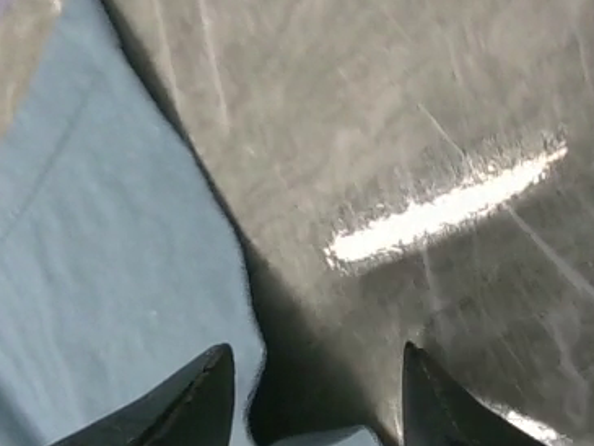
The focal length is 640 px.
**the depth at the spot at [414, 59] in cm?**
13.1 cm

**Next: depth of the spot at [28, 131] minus depth of the spot at [376, 148]. [cm]**
8.9 cm

**What's nearer the camera in this picture, the spot at [349, 152] or the spot at [135, 160]?**
the spot at [349, 152]

**Let me check the distance from the spot at [376, 148] to the spot at [135, 160]. [cm]**
8.5 cm

